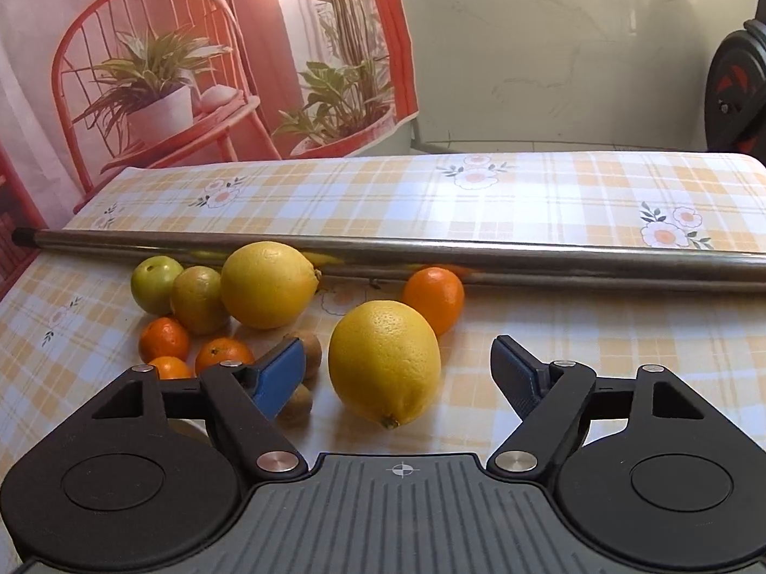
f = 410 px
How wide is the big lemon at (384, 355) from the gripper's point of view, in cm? 5.6 cm
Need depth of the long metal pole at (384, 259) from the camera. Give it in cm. 26.3 cm
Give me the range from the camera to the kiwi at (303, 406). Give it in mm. 201 mm
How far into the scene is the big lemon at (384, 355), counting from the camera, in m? 0.177 m
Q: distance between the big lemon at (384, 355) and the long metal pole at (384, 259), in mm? 95 mm
